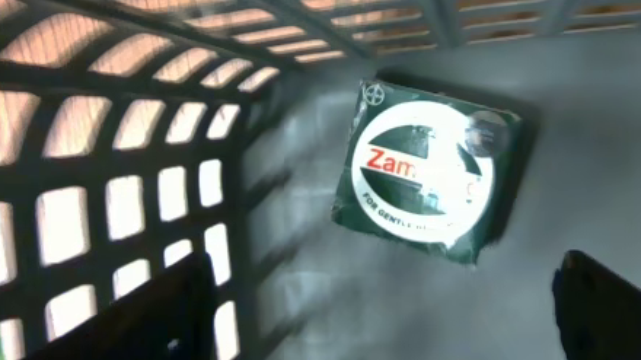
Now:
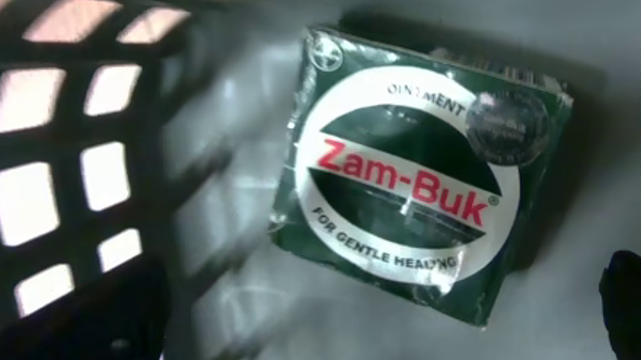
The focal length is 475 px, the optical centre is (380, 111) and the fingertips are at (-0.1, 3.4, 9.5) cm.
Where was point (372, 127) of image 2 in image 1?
[401, 139]
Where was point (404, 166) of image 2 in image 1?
[422, 163]
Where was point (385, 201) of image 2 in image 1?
[409, 187]
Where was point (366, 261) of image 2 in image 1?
[397, 229]
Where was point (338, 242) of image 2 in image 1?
[379, 216]
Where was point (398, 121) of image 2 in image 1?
[418, 135]
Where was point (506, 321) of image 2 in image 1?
[486, 270]
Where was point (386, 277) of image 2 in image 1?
[410, 238]
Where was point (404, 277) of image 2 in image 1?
[421, 238]
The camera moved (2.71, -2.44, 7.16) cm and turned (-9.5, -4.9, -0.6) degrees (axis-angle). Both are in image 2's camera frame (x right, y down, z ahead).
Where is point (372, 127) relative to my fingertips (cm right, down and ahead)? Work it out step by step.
Match in image 1: (401, 139)
Lens distortion: small
With the camera's turn undone = (401, 139) rotated by (9.5, 4.9, 0.6) degrees = (442, 60)
Shift in x = 442 − 372 = 70 px
Pixels from centre = 442 − 380 = 62 px
Depth = (focal length × move right − pixels from centre × move ahead) ÷ shift = (475 × 2.71 − 62 × 7.16) ÷ 70 = (1287.25 − 443.92) ÷ 70 = 843.33 ÷ 70 = 12.0 cm
Right of the camera = (x − centre x) × depth ÷ focal length = (372 − 380) × 12.0 ÷ 475 = -0.2 cm
Down from the camera = (y − centre y) × depth ÷ focal length = (127 − 111) × 12.0 ÷ 475 = 0.4 cm
Offset = (right, down, depth) − fingertips = (-0.2, 0.4, 12.0) − (-0.1, 3.4, 9.5) = (-0.1, -3.0, 2.5) cm
Is that point where the fingertips would close? no
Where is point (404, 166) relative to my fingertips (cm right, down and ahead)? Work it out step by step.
Match in image 1: (422, 163)
Lens distortion: small
With the camera's turn undone = (422, 163) rotated by (9.5, 4.9, 0.6) degrees = (463, 85)
Shift in y = 85 − 166 = -81 px
Pixels from centre = 85 − 111 = -26 px
Depth = (focal length × move down − pixels from centre × move ahead) ÷ shift = (475 × (-2.44) − (-26) × 7.16) ÷ (-81) = (-1159 − (-186.16)) ÷ (-81) = -972.84 ÷ (-81) = 12.0 cm
Right of the camera = (x − centre x) × depth ÷ focal length = (404 − 380) × 12.0 ÷ 475 = 0.6 cm
Down from the camera = (y − centre y) × depth ÷ focal length = (166 − 111) × 12.0 ÷ 475 = 1.4 cm
Offset = (right, down, depth) − fingertips = (0.6, 1.4, 12.0) − (-0.1, 3.4, 9.5) = (0.7, -2.0, 2.5) cm
Is that point where the fingertips would close? no
